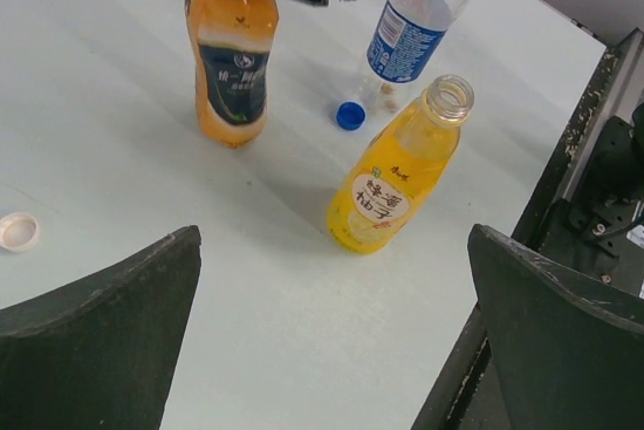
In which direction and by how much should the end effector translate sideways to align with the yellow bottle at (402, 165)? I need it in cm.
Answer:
Maybe 4.4 cm right.
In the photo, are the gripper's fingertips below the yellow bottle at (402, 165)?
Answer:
Yes.
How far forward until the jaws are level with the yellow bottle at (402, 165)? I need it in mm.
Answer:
Looks like 124 mm.
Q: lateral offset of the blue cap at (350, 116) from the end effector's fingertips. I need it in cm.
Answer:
It's 1.5 cm right.
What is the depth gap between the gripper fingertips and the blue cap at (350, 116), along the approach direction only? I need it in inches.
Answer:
It's 11.8 in.
